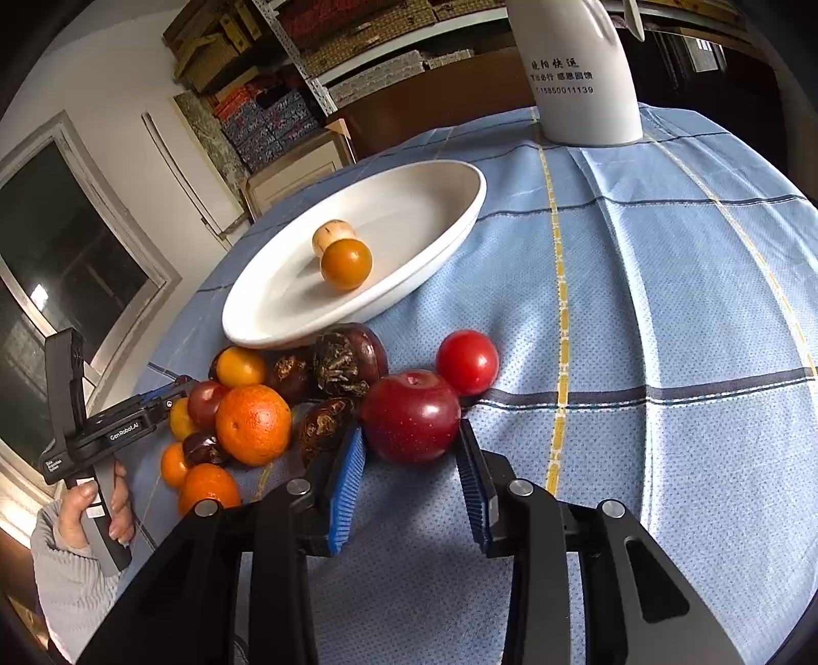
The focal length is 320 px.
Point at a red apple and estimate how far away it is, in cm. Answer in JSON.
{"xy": [410, 412], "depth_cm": 10.6}
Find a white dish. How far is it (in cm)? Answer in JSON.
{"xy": [413, 213], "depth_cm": 28.3}
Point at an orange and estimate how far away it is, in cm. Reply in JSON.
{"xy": [254, 419], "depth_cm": 14.8}
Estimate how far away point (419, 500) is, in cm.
12.0
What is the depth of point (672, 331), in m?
0.11
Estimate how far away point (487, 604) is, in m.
0.08
